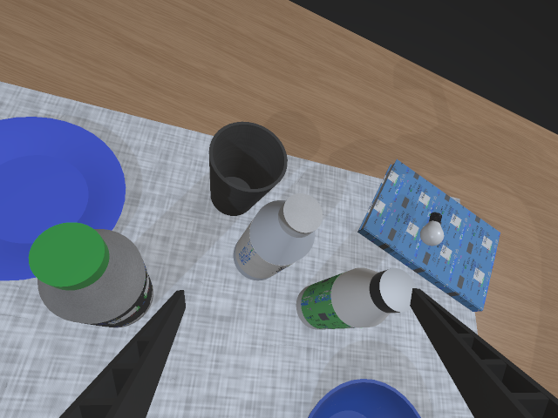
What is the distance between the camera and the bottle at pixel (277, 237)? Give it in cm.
Approx. 24.3 cm
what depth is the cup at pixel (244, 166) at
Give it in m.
Approx. 0.357 m
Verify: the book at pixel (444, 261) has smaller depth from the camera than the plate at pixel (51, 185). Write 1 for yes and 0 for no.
0
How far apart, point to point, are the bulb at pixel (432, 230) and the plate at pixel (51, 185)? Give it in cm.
Approx. 41.5 cm
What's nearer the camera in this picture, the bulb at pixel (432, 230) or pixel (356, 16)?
The bulb at pixel (432, 230)
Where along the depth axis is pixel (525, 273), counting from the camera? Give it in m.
Approx. 0.463 m
